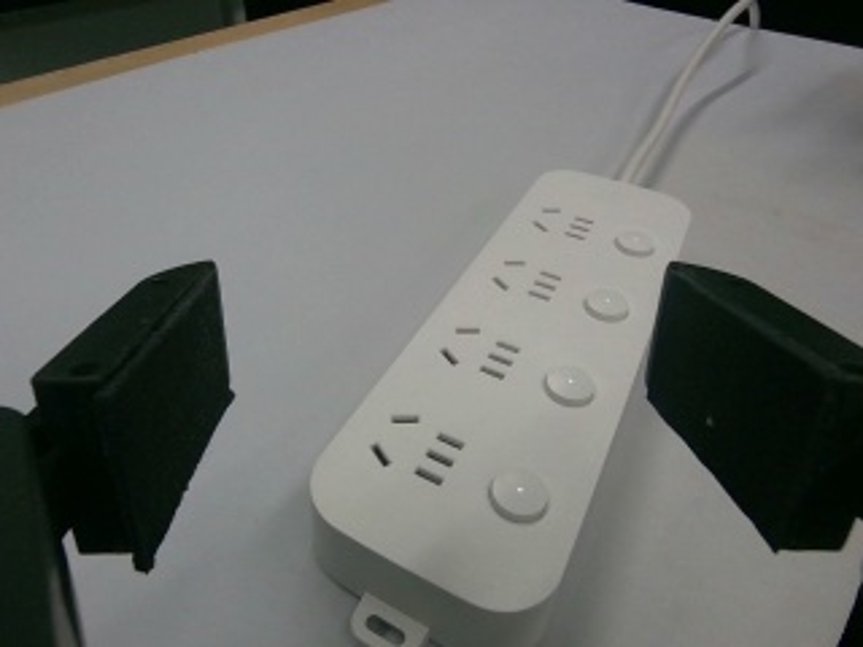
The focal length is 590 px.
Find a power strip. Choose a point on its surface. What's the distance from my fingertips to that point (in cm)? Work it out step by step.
Where the fingertips would meet: pixel (451, 334), depth ≈ 11.2 cm
Power strip: pixel (502, 405), depth ≈ 17.3 cm
Forward = object depth - fingertip depth = 17.3 - 11.2 = 6.1 cm
Right of the fingertips ≈ 2.1 cm
Down from the fingertips ≈ 2.2 cm
Total distance = √(forward² + right² + down²) = √(6.1² + 2.1² + 2.2²) = 6.8 cm
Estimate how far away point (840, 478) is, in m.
0.075
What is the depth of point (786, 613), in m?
0.158
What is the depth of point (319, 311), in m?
0.249
